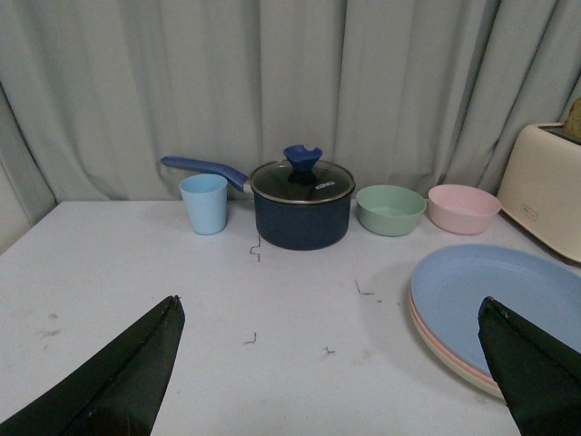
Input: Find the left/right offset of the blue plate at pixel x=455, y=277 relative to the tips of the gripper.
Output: 0.216 metres right
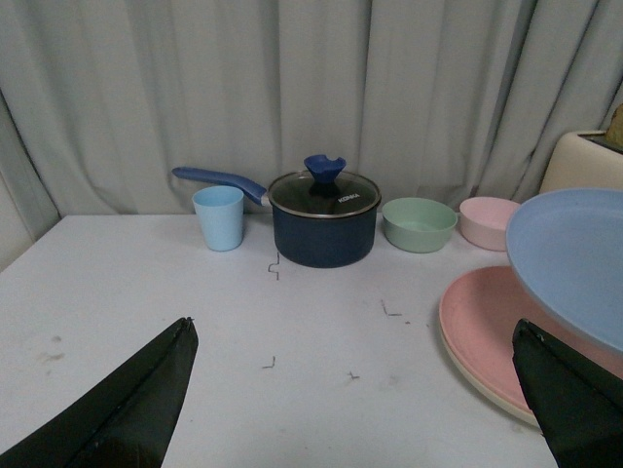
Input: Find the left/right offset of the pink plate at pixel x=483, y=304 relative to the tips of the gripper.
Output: 0.205 metres right
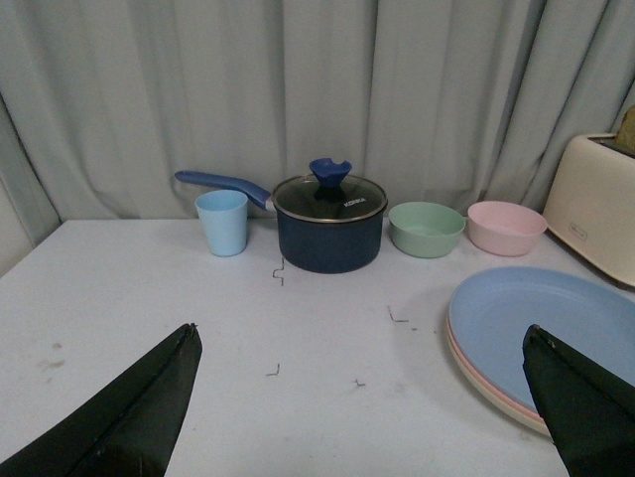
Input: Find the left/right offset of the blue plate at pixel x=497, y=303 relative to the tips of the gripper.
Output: 0.216 metres right
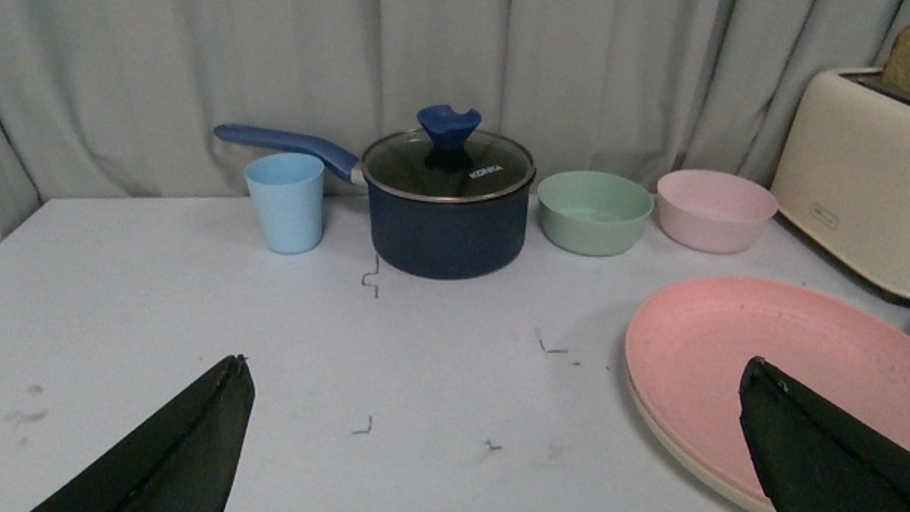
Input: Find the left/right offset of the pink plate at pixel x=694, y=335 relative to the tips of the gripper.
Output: 0.207 metres right
